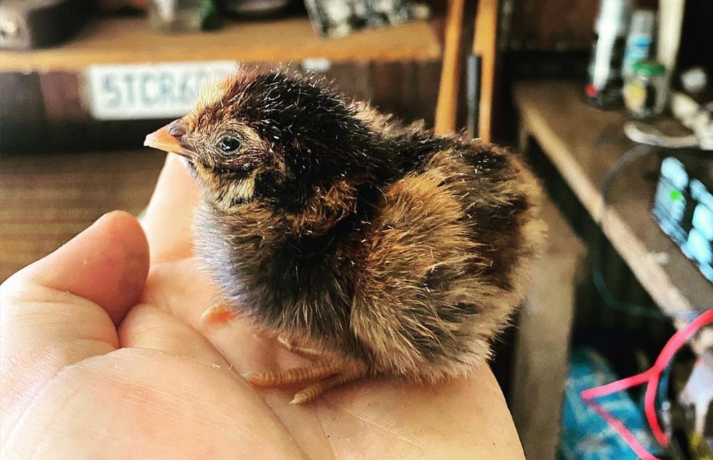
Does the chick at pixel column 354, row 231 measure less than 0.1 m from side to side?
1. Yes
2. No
1
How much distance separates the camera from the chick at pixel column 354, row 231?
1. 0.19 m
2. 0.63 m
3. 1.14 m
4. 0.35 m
1
